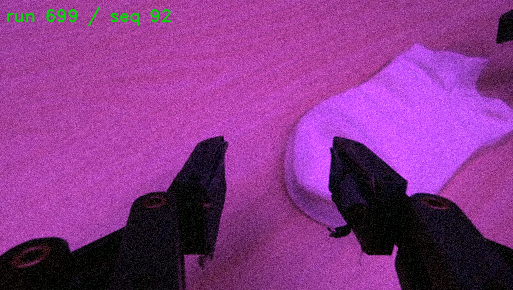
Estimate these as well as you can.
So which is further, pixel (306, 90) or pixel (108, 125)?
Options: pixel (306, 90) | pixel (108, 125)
pixel (306, 90)
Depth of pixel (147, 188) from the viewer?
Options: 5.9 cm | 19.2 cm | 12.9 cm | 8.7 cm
12.9 cm
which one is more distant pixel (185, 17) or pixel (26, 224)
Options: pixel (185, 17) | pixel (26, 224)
pixel (185, 17)
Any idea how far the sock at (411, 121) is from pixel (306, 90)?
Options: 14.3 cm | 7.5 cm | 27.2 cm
7.5 cm
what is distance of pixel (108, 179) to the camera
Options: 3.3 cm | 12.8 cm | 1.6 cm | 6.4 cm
12.8 cm
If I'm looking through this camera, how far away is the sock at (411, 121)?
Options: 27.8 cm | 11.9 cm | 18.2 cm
18.2 cm
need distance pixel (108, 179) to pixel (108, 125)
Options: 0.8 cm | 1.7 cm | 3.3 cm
3.3 cm
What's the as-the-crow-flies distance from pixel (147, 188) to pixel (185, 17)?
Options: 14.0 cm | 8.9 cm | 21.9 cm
14.0 cm
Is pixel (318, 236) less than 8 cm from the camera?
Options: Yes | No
No
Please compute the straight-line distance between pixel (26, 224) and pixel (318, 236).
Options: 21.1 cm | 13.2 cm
13.2 cm
